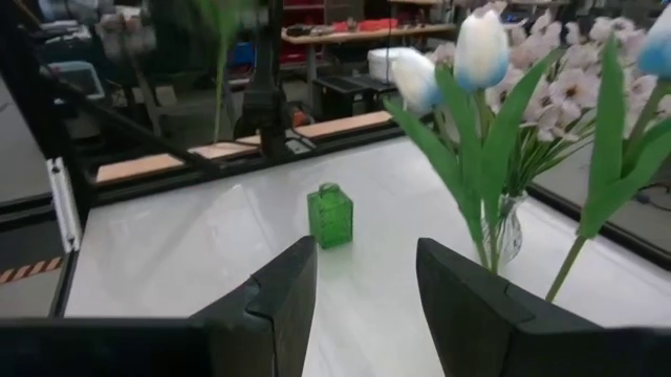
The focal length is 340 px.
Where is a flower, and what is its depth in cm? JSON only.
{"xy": [483, 51], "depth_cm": 20.5}
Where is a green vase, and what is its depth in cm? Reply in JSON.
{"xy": [329, 203], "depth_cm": 47.5}
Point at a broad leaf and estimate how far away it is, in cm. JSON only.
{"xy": [609, 199], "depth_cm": 18.6}
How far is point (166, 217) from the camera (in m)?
0.576
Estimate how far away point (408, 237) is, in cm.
52.2
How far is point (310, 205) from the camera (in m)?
0.496
